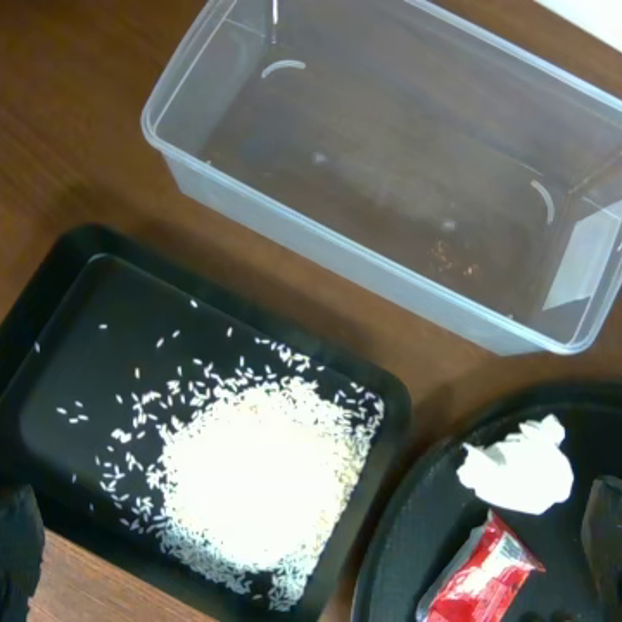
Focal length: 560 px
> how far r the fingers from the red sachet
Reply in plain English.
It measures 34.6 cm.
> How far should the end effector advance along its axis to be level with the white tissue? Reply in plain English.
That'd be 22.2 cm.
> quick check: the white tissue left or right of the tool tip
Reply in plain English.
Right, as far as I can tell.
